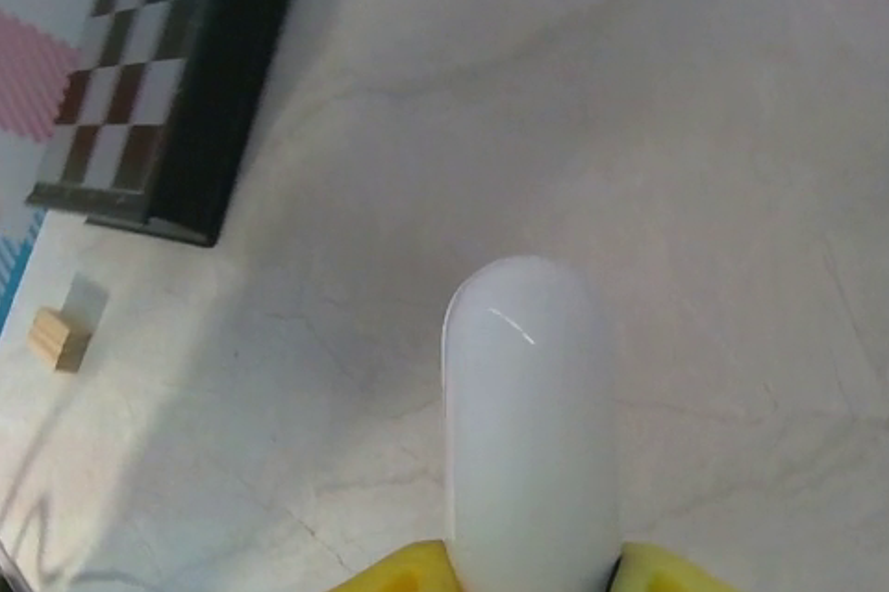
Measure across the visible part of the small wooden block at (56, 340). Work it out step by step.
Real size ≈ 3.3 cm
Edges: (48, 361), (67, 315)
Apparent size = √((67 - 48)² + (361 - 315)²) = 50 px
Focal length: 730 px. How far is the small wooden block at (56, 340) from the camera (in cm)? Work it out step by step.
Distance = focal length × real size / apparent size = 730 × 3.3 / 50 = 48.2 cm
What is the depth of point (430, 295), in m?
0.310
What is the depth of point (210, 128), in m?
0.407
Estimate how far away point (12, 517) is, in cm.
49.6
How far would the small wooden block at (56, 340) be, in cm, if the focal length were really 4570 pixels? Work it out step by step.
Distance = focal length × real size / apparent size = 4570 × 3.3 / 50 = 301.6 cm
